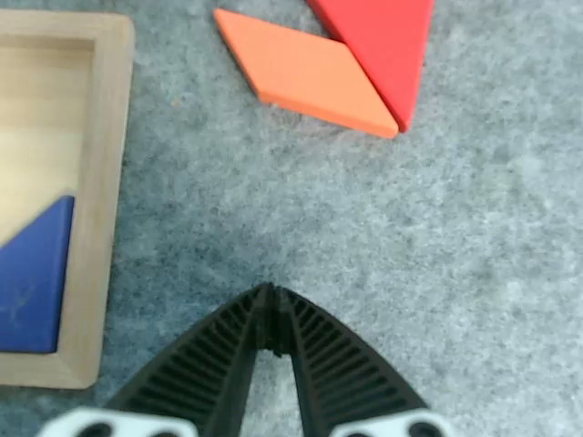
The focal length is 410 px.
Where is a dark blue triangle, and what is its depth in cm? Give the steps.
Location: (32, 283)
Opposite edges: (22, 353), (38, 216)
Size in pixels = √((38 - 22)² + (353 - 216)²) = 138 px
Physical size ≈ 4.1 cm
Depth = focal length × physical size / size in pixels = 410 × 4.1 / 138 = 12.2 cm
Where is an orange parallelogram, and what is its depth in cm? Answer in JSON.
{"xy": [310, 82], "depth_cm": 13.7}
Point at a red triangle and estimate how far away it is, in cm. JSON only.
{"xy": [383, 37], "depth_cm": 14.1}
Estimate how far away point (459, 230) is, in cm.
14.0
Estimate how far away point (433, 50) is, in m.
0.149
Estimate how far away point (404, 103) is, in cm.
13.7
